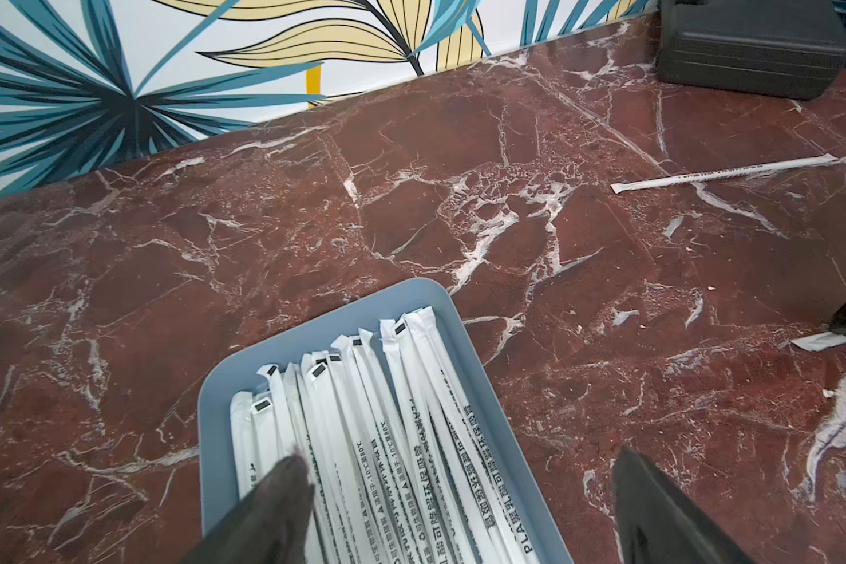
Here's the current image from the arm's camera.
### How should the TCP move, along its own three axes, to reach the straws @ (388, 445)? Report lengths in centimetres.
5.1 left / 14.6 down / 12.0 forward

